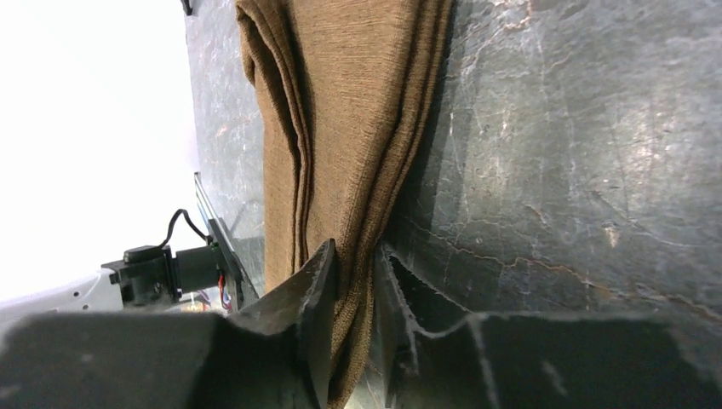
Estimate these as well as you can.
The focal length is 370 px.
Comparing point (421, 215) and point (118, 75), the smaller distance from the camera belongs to point (421, 215).
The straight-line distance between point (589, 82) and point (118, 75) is 30.7in.
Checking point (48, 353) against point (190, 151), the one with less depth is point (48, 353).
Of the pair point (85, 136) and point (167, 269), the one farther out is point (85, 136).
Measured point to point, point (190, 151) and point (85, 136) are 7.0in apart.
